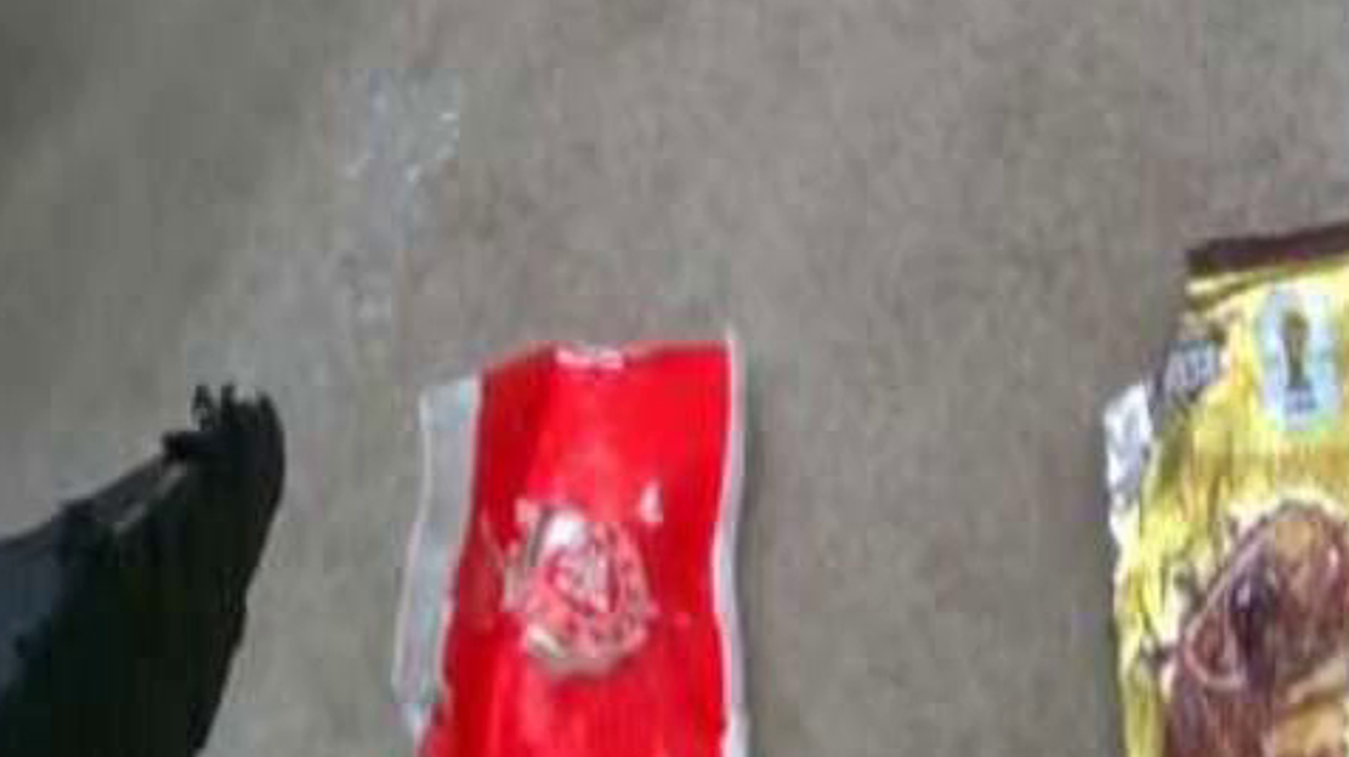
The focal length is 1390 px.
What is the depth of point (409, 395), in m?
0.482
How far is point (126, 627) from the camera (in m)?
0.097
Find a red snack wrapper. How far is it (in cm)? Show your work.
Location: (565, 662)
Edges: (395, 682), (740, 677)
Size in the image = √((740 − 395)² + (682 − 677)²) = 345 px
Actual size ≈ 9.5 cm
Depth = focal length × actual size ÷ size in the image = 1390 × 9.5 ÷ 345 = 38.3 cm
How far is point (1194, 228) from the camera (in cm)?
43.3
